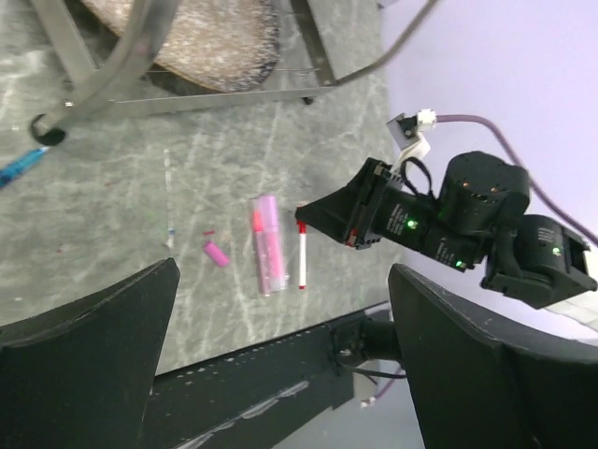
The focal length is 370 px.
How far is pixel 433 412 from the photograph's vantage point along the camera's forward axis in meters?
0.101

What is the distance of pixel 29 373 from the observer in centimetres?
6.7

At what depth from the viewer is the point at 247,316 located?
42.2 cm

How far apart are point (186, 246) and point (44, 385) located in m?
0.304

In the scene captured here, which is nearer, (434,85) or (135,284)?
(135,284)

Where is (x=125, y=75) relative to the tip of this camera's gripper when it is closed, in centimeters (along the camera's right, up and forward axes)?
(-9.0, 10.2, 5.4)

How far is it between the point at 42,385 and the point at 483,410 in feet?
0.287

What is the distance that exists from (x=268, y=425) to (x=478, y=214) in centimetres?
32.3

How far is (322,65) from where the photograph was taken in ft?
1.724

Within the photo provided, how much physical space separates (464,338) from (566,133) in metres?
0.797

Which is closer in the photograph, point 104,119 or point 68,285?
point 68,285

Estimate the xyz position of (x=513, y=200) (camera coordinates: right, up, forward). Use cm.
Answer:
(18.0, 2.2, 30.3)

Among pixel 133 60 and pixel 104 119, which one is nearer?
pixel 133 60

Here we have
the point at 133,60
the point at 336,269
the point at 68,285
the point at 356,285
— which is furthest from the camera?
the point at 356,285

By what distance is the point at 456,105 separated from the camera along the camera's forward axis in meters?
0.811

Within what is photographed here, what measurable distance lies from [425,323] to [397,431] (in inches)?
27.43

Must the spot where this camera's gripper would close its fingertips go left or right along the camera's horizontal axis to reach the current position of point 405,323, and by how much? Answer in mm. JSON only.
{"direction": "right", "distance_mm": 43}

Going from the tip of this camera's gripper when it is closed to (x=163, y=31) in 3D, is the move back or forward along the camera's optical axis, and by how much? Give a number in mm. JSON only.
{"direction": "forward", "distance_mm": 37}

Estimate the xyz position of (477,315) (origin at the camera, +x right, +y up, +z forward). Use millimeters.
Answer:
(45, -22, 90)

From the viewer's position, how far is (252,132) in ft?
1.534

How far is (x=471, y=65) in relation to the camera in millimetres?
793

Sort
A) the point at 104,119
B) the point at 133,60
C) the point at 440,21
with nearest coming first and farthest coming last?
the point at 133,60 < the point at 104,119 < the point at 440,21

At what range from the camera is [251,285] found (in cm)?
43.4

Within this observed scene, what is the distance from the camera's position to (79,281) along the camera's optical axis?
0.286 metres

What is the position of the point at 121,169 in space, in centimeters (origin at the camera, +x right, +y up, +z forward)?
(-15.7, 5.1, 32.2)

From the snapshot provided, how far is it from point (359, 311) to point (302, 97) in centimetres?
36.1

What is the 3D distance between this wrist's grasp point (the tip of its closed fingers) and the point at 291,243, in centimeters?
35.3
